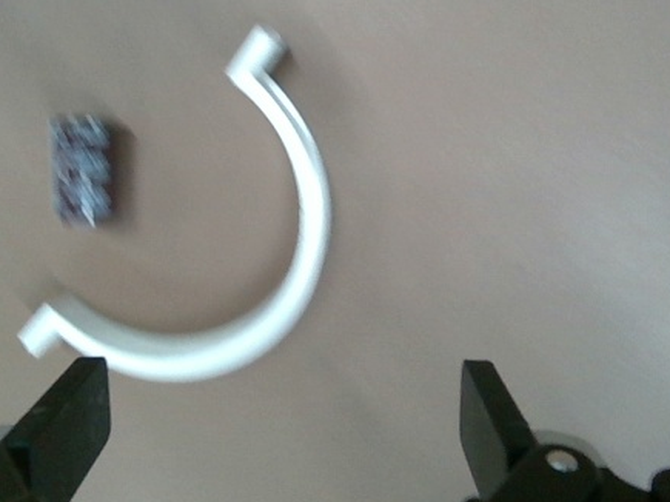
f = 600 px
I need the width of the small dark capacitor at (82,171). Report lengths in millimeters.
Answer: 27 millimeters
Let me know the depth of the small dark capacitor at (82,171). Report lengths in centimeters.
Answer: 27 centimeters
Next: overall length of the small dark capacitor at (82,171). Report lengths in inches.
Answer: 2 inches
